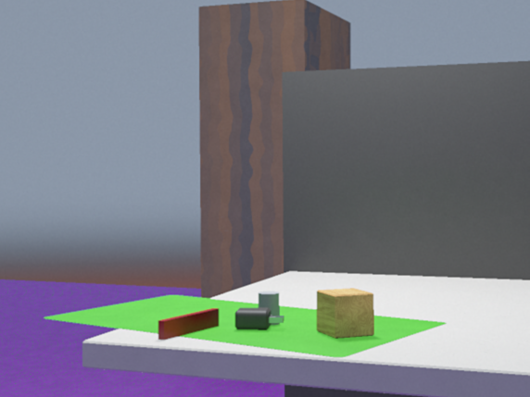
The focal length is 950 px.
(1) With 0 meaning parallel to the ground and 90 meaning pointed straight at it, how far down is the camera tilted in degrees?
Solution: 2
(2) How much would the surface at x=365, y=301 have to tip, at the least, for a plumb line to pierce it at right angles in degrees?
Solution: 90
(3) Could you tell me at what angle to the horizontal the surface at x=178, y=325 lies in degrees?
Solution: 90
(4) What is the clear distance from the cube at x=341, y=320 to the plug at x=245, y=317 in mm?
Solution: 38
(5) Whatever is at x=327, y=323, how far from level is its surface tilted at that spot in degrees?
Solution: 90
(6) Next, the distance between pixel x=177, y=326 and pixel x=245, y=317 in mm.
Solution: 82
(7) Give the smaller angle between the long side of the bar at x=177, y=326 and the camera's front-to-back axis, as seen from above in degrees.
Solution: 32
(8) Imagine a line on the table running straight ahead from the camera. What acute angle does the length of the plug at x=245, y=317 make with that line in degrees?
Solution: 83
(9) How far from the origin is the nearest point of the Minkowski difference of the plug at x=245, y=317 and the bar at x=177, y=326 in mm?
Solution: 22
